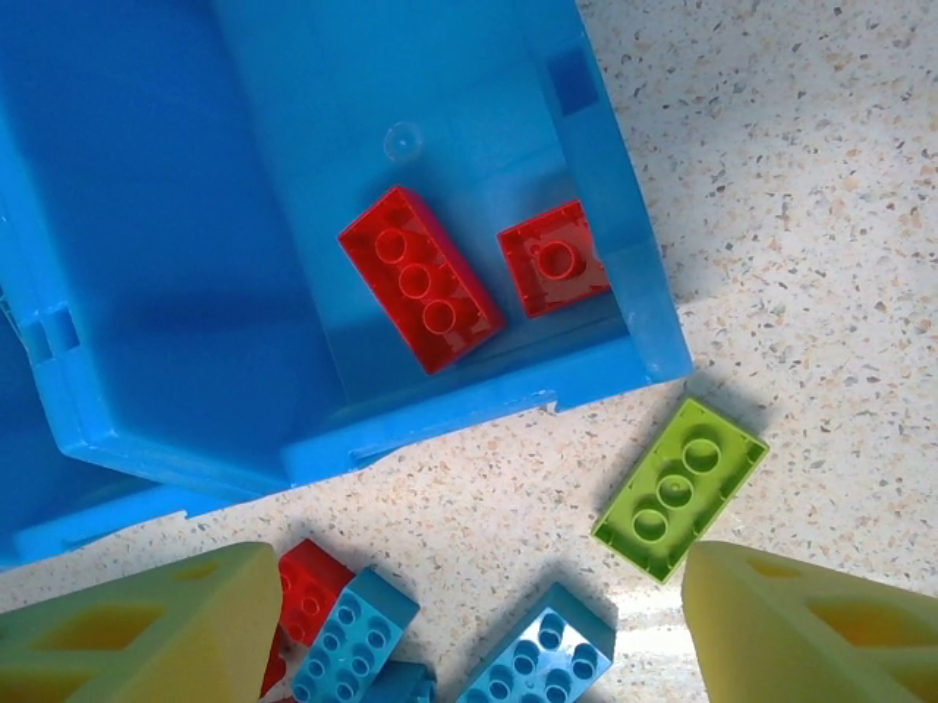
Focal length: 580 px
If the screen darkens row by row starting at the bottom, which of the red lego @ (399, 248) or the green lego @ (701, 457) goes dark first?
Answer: the green lego
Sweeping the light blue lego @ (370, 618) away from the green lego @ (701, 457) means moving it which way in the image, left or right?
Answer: left
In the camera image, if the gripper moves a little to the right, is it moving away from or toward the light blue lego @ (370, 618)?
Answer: away from
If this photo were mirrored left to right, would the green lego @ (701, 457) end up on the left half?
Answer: yes
